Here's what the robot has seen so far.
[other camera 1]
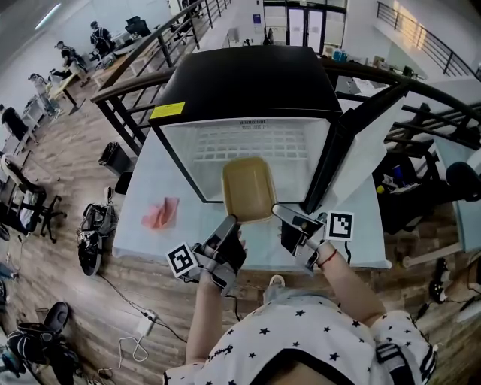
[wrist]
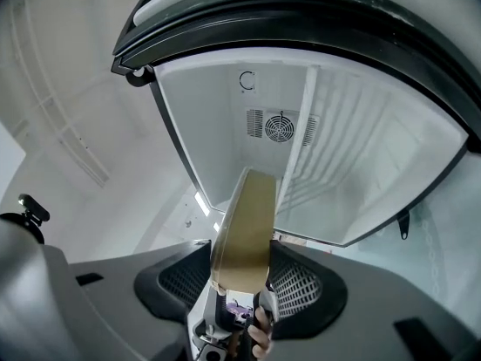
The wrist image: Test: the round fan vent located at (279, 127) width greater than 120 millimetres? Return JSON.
{"value": false}

